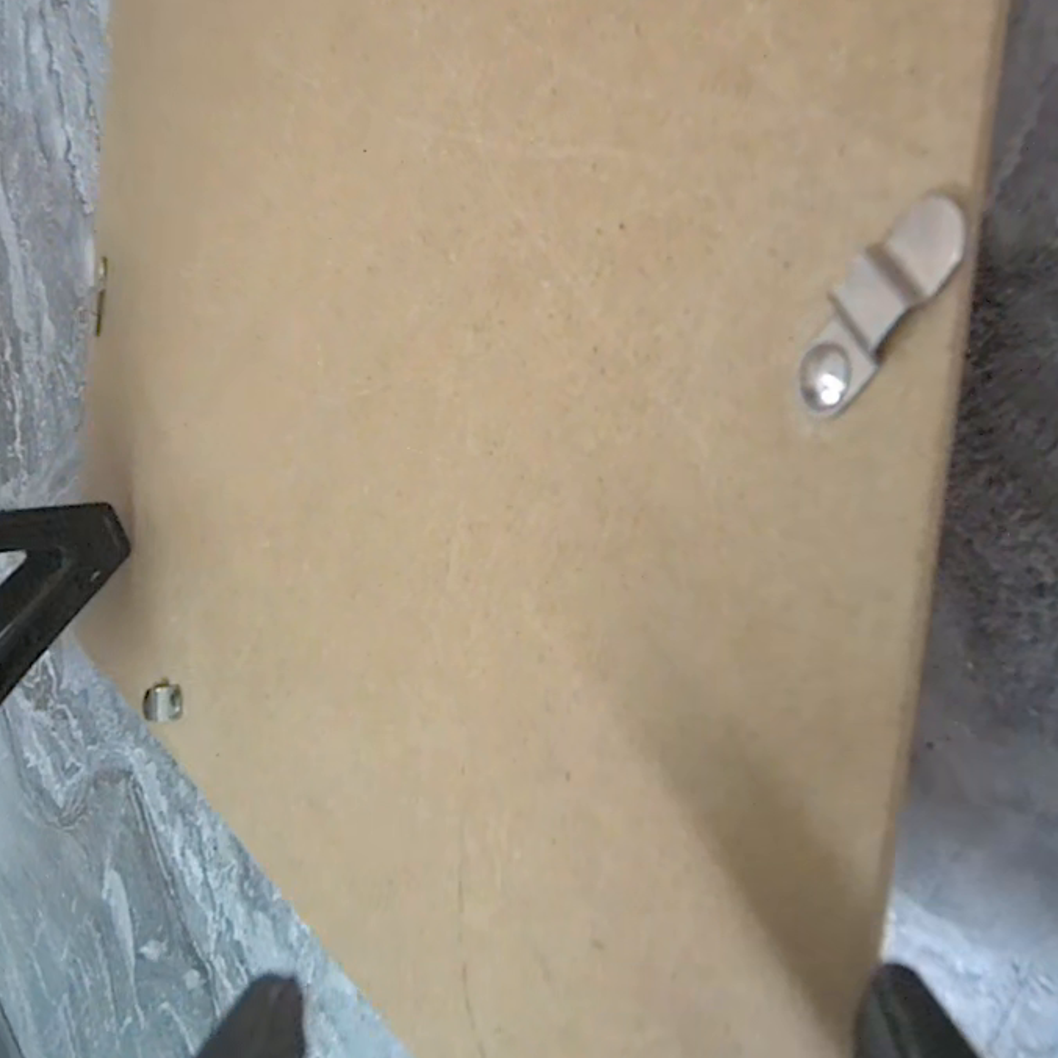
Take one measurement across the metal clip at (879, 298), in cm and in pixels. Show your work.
Real size ~ 2.4 cm
Edges: (801, 398), (955, 201)
Size in pixels = sqrt((955 - 801)**2 + (398 - 201)**2) = 250 px
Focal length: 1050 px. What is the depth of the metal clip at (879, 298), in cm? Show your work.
Depth = focal length * real size / size in pixels = 1050 * 2.4 / 250 = 10.1 cm
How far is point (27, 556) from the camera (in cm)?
27.3
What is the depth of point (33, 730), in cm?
35.6
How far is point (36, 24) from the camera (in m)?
0.367
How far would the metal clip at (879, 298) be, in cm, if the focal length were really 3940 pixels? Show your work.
Depth = focal length * real size / size in pixels = 3940 * 2.4 / 250 = 37.8 cm
